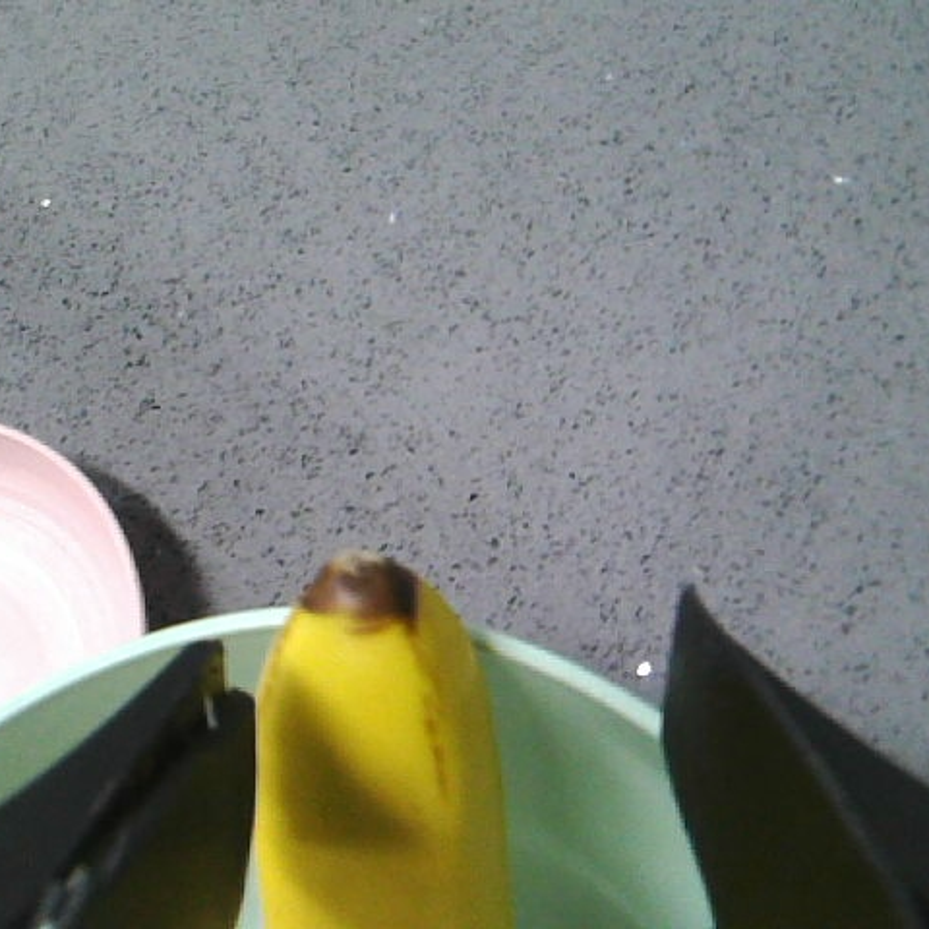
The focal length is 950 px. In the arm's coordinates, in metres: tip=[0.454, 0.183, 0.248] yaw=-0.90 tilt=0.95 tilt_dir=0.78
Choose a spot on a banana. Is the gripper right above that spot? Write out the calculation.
Banana: pixel (382, 833)
Going straight down, the gripper lands at: (490, 770)
Error right in the picture: about -0.015 m
Error up in the picture: about -0.009 m
Picture right, in the arm's axes = (cos(yaw), sin(yaw)) = (cos(-0.90), sin(-0.90)) = (0.622, -0.783)
Picture up, in the arm's axes = (-sin(yaw), cos(yaw)) = (0.783, 0.622)
Move = error right * picture right + error up * picture up = -0.015 * (0.622, -0.783) + (-0.009) * (0.783, 0.622) = (-0.016, 0.006) m
Goal = tip + move = (0.454, 0.183) + (-0.016, 0.006) = (0.438, 0.189) m
Length of the move = sqrt((-0.016)^2 + 0.006^2) = 0.017 m
Lined up (within 0.02 m)? 0.017 < 0.02, so yes
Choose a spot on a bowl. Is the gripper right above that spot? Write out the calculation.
Bowl: pixel (600, 850)
Going straight down, the gripper lands at: (490, 770)
Error right in the picture: about 0.014 m
Error up in the picture: about -0.002 m
Picture right, in the arm's axes = (cos(yaw), sin(yaw)) = (cos(-0.90), sin(-0.90)) = (0.622, -0.783)
Picture up, in the arm's axes = (-sin(yaw), cos(yaw)) = (0.783, 0.622)
Move = error right * picture right + error up * picture up = 0.014 * (0.622, -0.783) + (-0.002) * (0.783, 0.622) = (0.007, -0.012) m
Goal = tip + move = (0.454, 0.183) + (0.007, -0.012) = (0.461, 0.171) m
Length of the move = sqrt(0.007^2 + (-0.012)^2) = 0.014 m
Lined up (within 0.02 m)? 0.014 < 0.02, so yes
